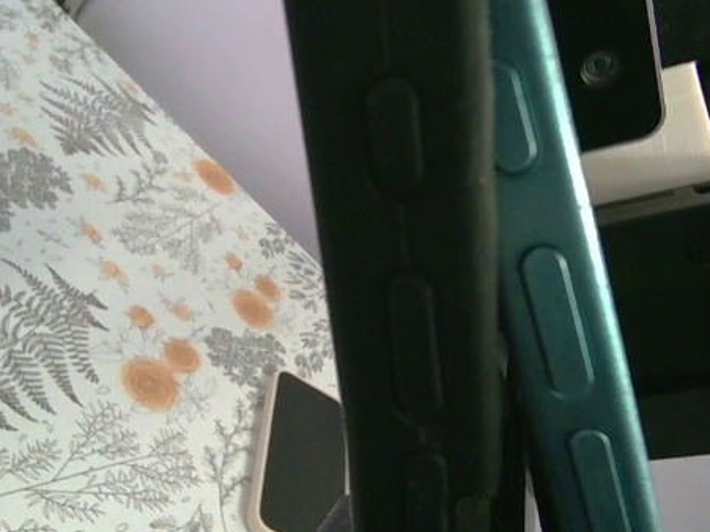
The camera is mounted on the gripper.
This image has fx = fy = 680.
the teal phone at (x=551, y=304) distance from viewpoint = 6 cm
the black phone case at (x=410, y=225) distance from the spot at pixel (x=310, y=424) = 49 cm
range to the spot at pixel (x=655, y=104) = 15 cm
